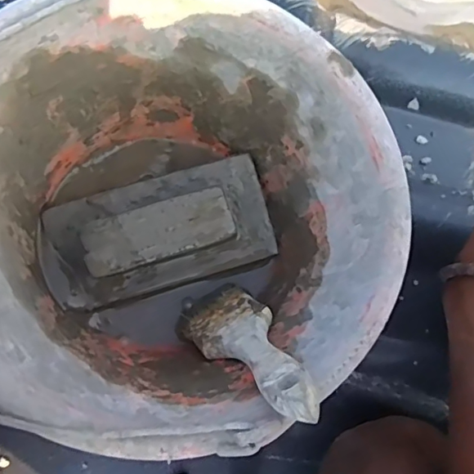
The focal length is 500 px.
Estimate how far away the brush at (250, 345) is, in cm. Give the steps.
Opposite edges: (182, 314), (319, 419)
True size parallel to the image plane ≈ 10.1 cm
Size in pixels = √((319 − 182)² + (419 − 314)²) = 173 px
Distance from the camera = focal length × true size / size in pixels = 500 × 10.1 / 173 = 29.2 cm
